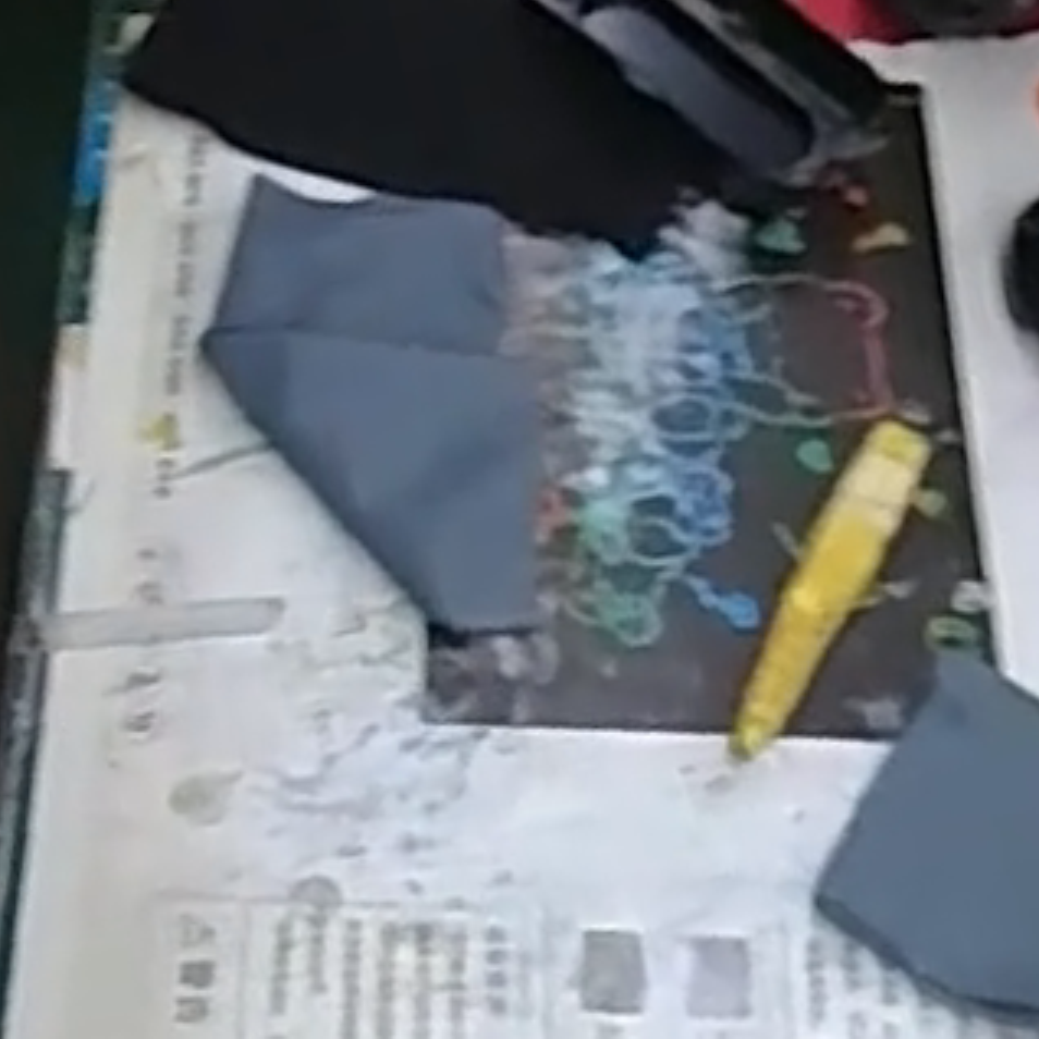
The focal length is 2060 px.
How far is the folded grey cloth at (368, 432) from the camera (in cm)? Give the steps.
Opposite edges: (454, 201), (457, 633)
Physical span across the line of sight: about 11.7 cm
Span in pixels = sqrt((457 - 454)^2 + (633 - 201)^2) = 432 px
Distance = focal length * physical span / span in pixels = 2060 * 11.7 / 432 = 55.8 cm
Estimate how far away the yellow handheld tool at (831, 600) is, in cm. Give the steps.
Opposite edges: (908, 424), (740, 758)
Physical span across the line of sight: about 9.7 cm
Span in pixels = sqrt((908 - 740)^2 + (758 - 424)^2) = 374 px
Distance = focal length * physical span / span in pixels = 2060 * 9.7 / 374 = 53.4 cm
